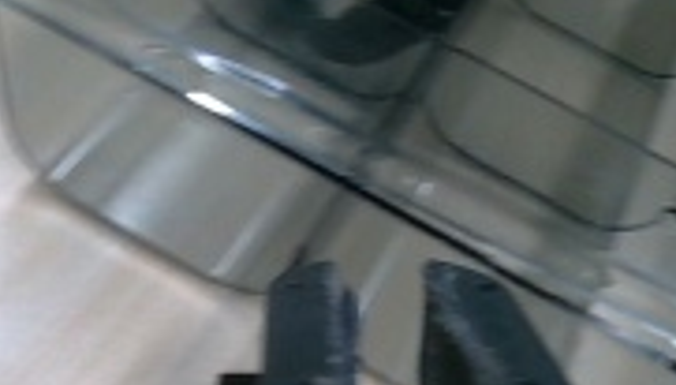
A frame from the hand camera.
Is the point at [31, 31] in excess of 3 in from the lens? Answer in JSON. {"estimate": true}
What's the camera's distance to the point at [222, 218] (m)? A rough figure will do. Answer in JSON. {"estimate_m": 0.14}
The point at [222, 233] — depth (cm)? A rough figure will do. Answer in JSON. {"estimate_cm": 14}
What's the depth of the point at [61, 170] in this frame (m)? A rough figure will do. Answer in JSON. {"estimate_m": 0.15}
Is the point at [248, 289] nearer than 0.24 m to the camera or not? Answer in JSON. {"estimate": true}
